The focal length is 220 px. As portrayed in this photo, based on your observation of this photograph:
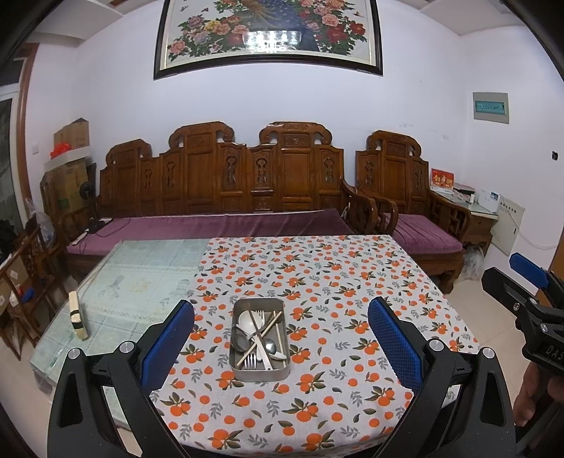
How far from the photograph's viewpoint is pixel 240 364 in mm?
405

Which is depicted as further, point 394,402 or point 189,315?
point 394,402

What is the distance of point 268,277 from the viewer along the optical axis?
697 millimetres

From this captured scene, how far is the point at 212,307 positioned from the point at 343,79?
169.2cm

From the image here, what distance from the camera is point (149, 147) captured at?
1.39 m

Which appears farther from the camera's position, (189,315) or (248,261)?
(248,261)

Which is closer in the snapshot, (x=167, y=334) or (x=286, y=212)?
(x=167, y=334)

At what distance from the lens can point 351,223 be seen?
129.1cm

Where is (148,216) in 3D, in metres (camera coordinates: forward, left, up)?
(1.518, 1.080, 0.188)

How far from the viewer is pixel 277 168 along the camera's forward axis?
1.49 meters

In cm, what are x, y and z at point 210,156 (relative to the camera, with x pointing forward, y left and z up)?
(144.4, 52.1, 60.5)

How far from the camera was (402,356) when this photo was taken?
7.1 cm

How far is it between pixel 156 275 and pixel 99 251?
2.491 feet

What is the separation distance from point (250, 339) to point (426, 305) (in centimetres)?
53.5

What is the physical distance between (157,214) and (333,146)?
145.1 centimetres

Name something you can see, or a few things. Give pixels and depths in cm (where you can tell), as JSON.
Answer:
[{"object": "rectangular metal tray", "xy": [238, 371], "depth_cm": 35.4}, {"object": "small cream block", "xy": [78, 315]}, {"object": "carved wooden sofa", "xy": [225, 197], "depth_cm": 151.5}, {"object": "armchair", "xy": [416, 208], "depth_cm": 155.3}, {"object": "orange-print tablecloth", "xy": [317, 282], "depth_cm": 67.8}, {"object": "glass-topped table", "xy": [141, 282]}]

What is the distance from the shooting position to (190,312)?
10.8 cm

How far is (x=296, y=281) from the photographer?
678 millimetres
